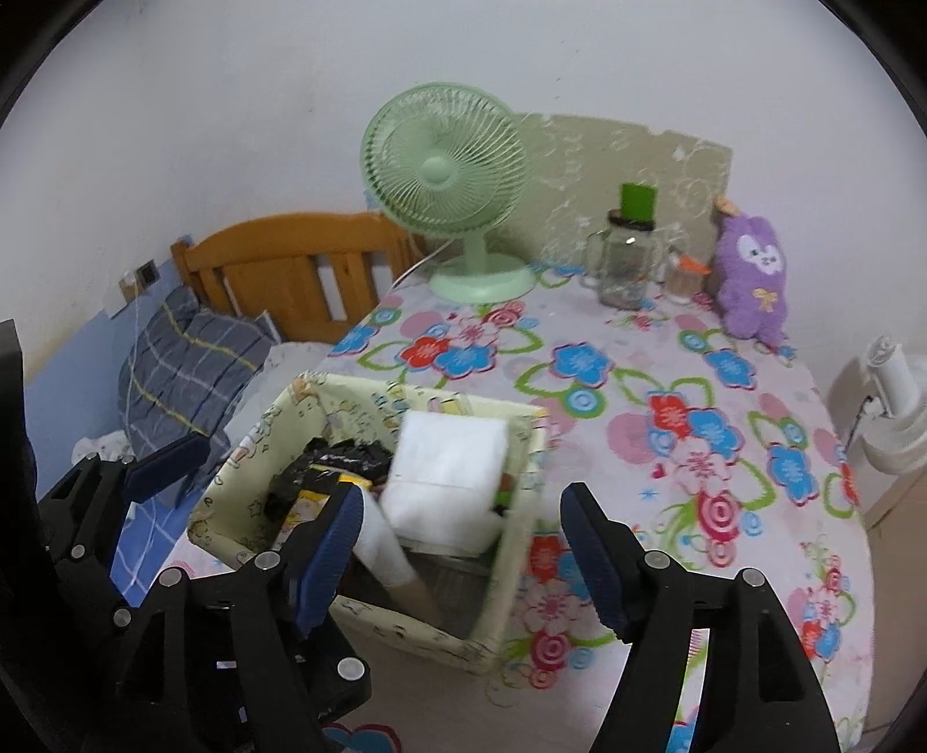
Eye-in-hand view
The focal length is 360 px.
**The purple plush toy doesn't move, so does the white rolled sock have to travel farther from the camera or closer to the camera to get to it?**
Farther.

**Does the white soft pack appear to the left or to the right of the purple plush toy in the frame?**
Left.

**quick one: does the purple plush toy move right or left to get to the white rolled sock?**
Left.

